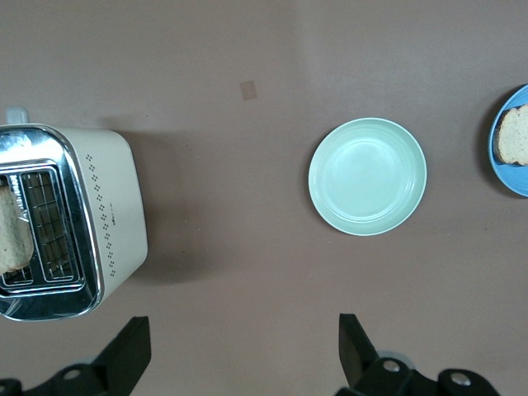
To keep the toaster in view, which half of the photo should you cover, the right or left?
Answer:
right
Pulling the toaster toward the side edge of the photo it's farthest from: left or right?
Answer:
right
